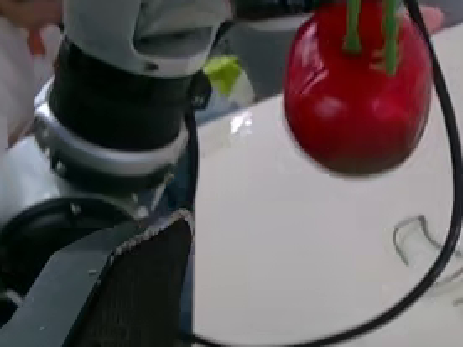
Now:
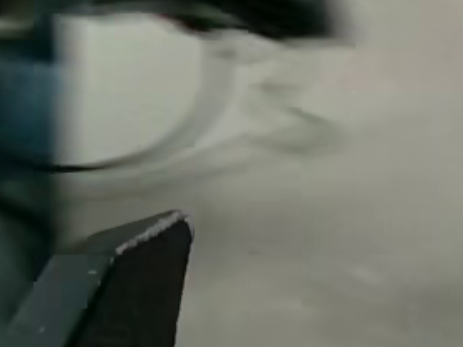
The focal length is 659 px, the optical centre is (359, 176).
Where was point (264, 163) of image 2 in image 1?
[430, 314]
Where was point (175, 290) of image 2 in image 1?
on the gripper
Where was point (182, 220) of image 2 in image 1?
on the gripper
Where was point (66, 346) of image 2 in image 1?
on the gripper
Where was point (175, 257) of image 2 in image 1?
on the gripper
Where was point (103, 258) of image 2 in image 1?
on the gripper
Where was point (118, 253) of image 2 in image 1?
on the gripper
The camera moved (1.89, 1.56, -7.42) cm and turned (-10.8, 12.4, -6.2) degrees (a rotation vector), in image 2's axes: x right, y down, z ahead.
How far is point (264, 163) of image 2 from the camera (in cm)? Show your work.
Match in image 1: (430, 314)
Lens distortion: small
Without the rotation = (430, 314) rotated by (10.8, -12.4, 6.2) degrees = (278, 187)
Shift in y = 187 - 163 = 24 px
Pixels from centre = 187 - 176 = 11 px
Depth = (focal length * move down - pixels from centre * move ahead) / shift = (659 * 1.56 - 11 * (-7.42)) / 24 = (1028.04 - (-81.62)) / 24 = 1109.66 / 24 = 46.2 cm
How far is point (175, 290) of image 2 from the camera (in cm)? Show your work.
Match in image 1: it moves with the camera, so can't triangulate
Depth ~ 9.5 cm
